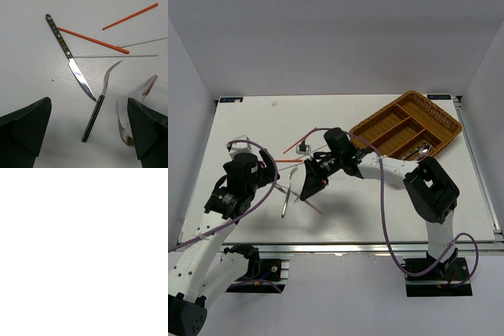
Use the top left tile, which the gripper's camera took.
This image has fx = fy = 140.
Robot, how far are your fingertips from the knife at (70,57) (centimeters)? The distance from the fingertips to the knife at (70,57) is 19.9 centimeters.
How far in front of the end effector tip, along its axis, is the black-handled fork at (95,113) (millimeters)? Looking down the gripper's axis, the fingertips are behind the black-handled fork at (95,113) by 70 millimeters.
